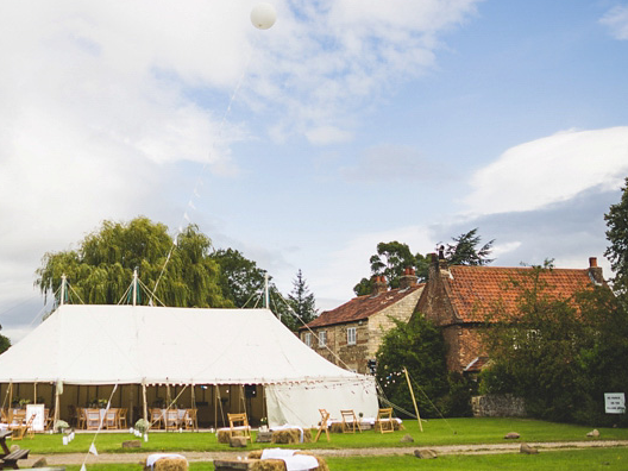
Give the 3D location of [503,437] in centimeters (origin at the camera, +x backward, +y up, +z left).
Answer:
(-1902, -517, -477)

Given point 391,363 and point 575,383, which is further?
point 391,363

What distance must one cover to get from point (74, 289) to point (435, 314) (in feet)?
52.6

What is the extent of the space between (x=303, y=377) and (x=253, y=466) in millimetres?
11508

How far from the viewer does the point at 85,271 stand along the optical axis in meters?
30.7

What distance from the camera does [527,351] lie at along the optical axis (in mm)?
26005

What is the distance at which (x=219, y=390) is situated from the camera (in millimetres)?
23952

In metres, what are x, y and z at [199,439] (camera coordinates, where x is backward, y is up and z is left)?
(-18.63, -5.47, 3.09)

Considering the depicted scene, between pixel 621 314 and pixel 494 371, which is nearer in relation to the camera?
pixel 621 314

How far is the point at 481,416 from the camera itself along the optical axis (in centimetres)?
2893

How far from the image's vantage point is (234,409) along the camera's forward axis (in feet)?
79.2

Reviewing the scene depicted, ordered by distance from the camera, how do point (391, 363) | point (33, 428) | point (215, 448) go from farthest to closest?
point (391, 363) > point (33, 428) > point (215, 448)

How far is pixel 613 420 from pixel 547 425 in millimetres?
1872

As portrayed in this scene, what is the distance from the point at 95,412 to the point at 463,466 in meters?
12.8

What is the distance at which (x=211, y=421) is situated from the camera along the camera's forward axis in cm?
2382

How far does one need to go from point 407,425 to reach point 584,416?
5.68 meters

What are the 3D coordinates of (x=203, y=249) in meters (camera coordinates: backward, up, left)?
(-34.68, -0.70, 5.54)

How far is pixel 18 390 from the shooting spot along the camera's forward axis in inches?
901

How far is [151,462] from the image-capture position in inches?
404

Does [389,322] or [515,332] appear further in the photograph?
[389,322]

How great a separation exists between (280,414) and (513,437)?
7.16 metres

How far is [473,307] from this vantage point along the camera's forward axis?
102 feet

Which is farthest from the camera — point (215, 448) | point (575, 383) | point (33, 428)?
point (575, 383)
